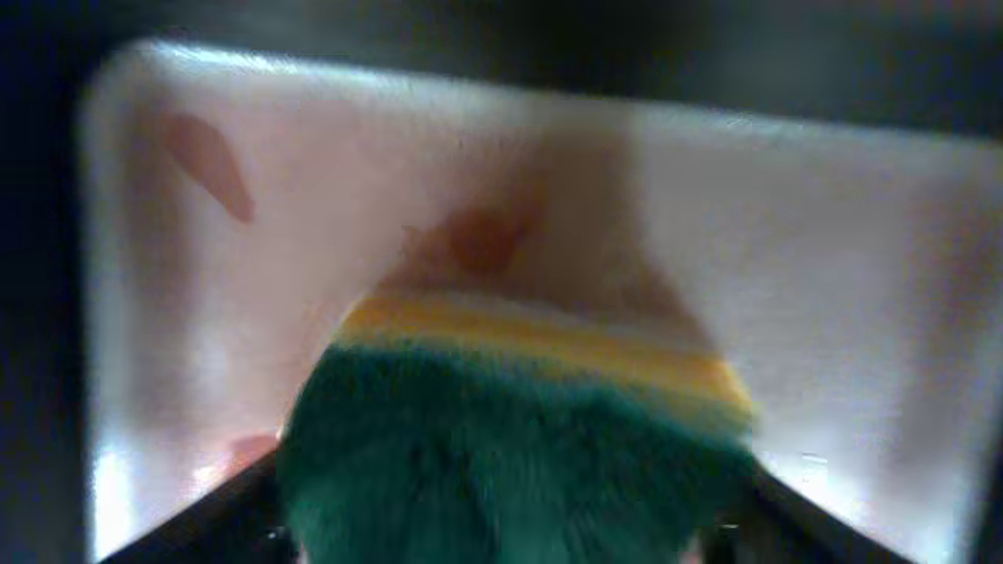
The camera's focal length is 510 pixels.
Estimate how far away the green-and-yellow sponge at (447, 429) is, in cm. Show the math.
Real size ≈ 6.7 cm
Opposite edges: (287, 429), (742, 429)
Apparent size = 742 - 287 = 455 px
Distance from the camera = focal length * real size / apparent size = 510 * 6.7 / 455 = 7.5 cm
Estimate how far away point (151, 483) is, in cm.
11.1
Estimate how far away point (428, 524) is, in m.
0.068
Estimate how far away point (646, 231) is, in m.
0.096
